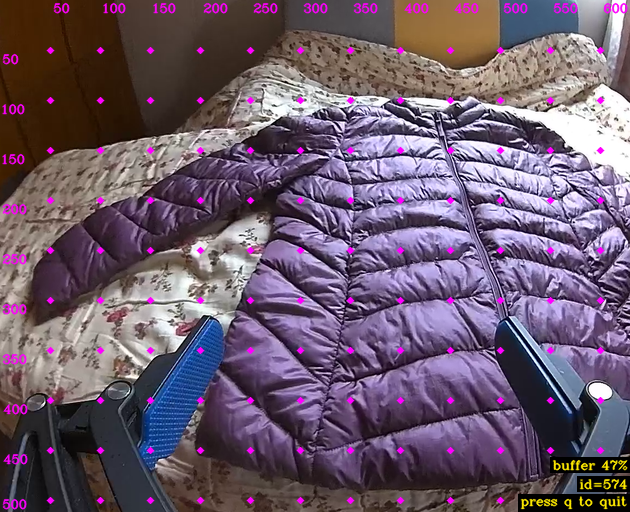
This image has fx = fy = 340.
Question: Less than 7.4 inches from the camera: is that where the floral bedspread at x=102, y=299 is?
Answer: no

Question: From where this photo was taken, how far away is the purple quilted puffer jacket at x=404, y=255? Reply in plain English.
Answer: The camera is 12.5 inches from the purple quilted puffer jacket at x=404, y=255.

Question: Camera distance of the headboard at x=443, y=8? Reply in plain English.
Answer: 32.6 inches from the camera.

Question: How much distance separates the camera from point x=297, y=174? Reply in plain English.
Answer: The camera is 16.6 inches from point x=297, y=174.

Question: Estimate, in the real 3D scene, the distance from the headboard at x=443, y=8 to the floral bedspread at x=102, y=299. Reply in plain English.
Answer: 46.5 inches or so.

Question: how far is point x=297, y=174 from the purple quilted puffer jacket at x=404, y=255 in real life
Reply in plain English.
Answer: It's about 7.2 inches.

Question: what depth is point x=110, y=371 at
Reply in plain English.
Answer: Roughly 10.4 inches.

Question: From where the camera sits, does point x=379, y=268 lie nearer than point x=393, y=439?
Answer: no

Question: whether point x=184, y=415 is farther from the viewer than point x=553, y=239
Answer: no

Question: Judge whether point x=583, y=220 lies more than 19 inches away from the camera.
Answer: no

